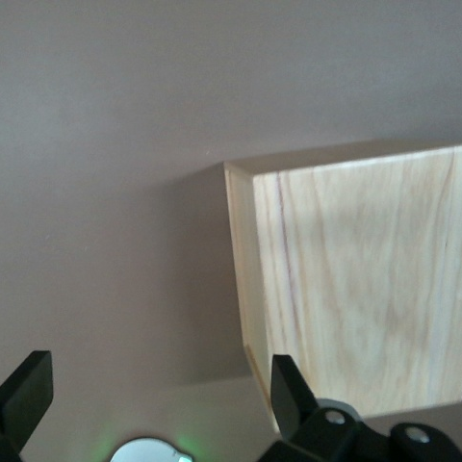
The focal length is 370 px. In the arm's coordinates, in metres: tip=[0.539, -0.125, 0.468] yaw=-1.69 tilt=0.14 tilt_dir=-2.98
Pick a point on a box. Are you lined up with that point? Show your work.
Box: pixel (356, 279)
Where the gripper would land: (167, 209)
Offset right in the picture ≈ 0.223 m
Offset up in the picture ≈ -0.058 m
Picture right, in the arm's axes = (cos(yaw), sin(yaw)) = (cos(-1.69), sin(-1.69)) = (-0.119, -0.993)
Picture up, in the arm's axes = (-sin(yaw), cos(yaw)) = (0.993, -0.119)
Move = offset right × picture right + offset up × picture up = 0.223 × (-0.119, -0.993) + (-0.058) × (0.993, -0.119) = (-0.084, -0.215) m
Target = tip + move = (0.539, -0.125) + (-0.084, -0.215) = (0.455, -0.340) m
Length of the move = √((-0.084)² + (-0.215)²) = 0.231 m
Lined up (within 0.02 m)? 0.231 ≥ 0.02, so no
